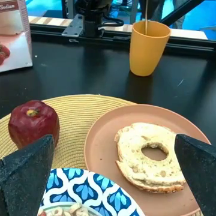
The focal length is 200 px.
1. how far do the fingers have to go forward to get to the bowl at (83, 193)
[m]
0.080 m
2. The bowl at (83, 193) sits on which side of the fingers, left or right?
Left
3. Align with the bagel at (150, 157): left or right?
Right
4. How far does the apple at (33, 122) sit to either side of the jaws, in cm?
Left: 8.7 cm
